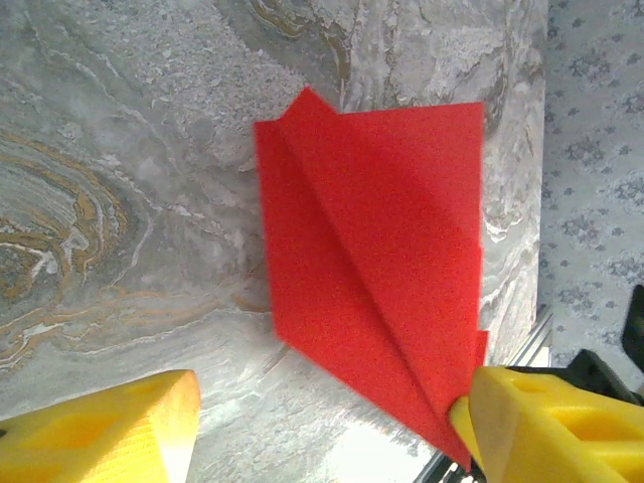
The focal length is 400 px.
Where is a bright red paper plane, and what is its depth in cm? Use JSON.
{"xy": [372, 193], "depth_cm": 16.1}
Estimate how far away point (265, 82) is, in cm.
19.1
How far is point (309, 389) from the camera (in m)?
0.240
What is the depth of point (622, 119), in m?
0.527
